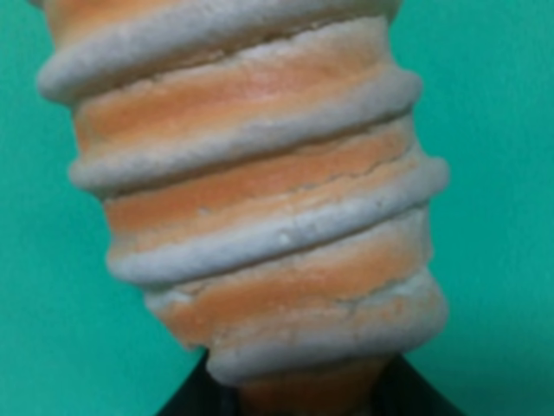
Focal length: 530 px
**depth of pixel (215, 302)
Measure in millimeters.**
It's 78 millimetres away.

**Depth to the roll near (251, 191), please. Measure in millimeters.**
The camera is 75 millimetres from the roll near (251, 191).

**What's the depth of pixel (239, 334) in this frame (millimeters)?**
About 78 millimetres from the camera.

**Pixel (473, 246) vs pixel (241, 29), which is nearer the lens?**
Pretty sure it's pixel (241, 29).

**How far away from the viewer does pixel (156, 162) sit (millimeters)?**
Pixel (156, 162) sits about 75 millimetres away.

